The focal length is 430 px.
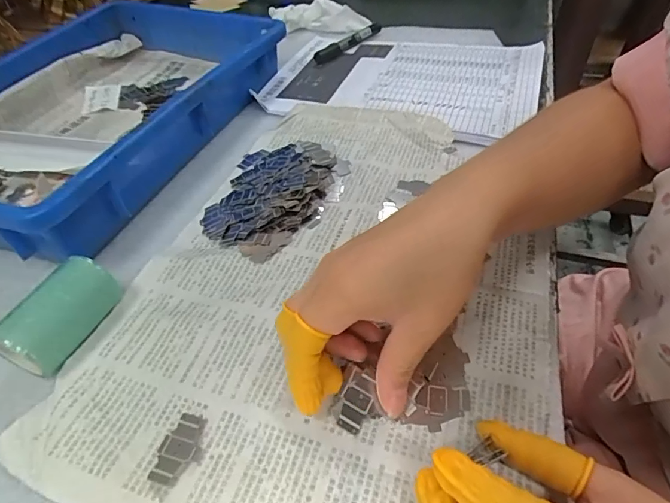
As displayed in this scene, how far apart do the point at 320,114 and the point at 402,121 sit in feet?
0.279

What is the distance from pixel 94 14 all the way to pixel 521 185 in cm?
53.2

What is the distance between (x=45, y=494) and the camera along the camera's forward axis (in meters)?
0.209

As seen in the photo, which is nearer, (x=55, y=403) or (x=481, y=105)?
(x=55, y=403)

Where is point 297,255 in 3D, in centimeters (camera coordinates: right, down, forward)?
(-2.7, 0.3, 31.5)

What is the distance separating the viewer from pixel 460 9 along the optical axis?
29.15 inches

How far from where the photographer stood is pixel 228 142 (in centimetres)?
43.2

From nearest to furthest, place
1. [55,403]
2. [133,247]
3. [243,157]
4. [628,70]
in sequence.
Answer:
1. [55,403]
2. [628,70]
3. [133,247]
4. [243,157]

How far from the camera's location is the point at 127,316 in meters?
0.283

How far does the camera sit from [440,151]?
15.22 inches

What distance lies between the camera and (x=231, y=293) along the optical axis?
11.54 inches

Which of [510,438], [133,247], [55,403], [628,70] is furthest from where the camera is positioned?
[133,247]

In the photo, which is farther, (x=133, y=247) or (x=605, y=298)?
(x=605, y=298)

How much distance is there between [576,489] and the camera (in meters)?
0.186

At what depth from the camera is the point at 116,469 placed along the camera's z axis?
21.7 centimetres

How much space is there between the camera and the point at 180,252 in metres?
0.319

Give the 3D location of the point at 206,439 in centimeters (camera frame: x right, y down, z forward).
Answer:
(-6.8, 9.9, 22.7)

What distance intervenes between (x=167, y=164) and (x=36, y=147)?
0.138 metres

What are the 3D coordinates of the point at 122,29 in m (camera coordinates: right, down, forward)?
(-0.265, -0.278, 0.538)

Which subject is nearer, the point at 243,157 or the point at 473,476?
the point at 473,476

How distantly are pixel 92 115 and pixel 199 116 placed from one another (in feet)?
0.510

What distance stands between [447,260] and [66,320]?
218 millimetres

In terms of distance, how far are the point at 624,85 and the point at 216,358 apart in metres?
0.308
